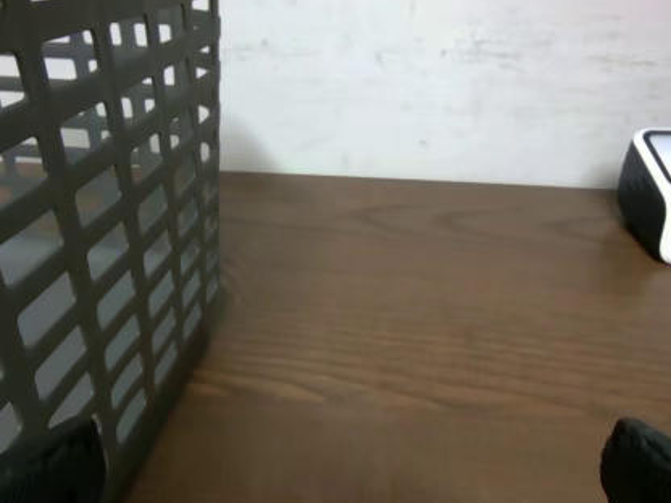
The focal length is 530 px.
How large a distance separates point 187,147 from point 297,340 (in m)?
0.16

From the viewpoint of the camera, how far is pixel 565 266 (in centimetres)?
44.9

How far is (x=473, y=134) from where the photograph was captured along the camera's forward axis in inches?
22.54

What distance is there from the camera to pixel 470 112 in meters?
0.56

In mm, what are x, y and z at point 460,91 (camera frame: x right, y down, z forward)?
(132, -169, 551)

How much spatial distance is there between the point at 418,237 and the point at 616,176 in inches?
10.46

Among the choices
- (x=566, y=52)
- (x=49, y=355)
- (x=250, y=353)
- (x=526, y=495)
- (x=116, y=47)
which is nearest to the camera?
(x=49, y=355)

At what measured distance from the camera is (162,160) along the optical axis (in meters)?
0.23

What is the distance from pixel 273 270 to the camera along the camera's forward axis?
44.3 cm

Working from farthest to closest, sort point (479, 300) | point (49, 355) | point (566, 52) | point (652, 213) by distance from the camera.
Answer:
point (566, 52) → point (652, 213) → point (479, 300) → point (49, 355)

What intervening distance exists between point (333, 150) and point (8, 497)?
549 mm

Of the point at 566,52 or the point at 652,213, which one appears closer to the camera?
the point at 652,213

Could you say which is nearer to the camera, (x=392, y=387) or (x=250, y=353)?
(x=392, y=387)

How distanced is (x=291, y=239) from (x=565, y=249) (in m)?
0.25

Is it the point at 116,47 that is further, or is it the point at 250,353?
the point at 250,353

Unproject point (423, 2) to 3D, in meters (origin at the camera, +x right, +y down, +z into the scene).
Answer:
(0.086, -0.244, 0.513)

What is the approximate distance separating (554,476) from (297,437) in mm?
141

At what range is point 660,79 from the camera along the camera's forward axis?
0.52m

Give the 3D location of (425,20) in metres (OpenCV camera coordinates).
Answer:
(0.089, -0.230, 0.521)

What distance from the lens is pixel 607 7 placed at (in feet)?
1.63

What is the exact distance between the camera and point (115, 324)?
211 mm

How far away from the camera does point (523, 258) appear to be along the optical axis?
0.46 metres

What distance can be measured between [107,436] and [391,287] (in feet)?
0.82
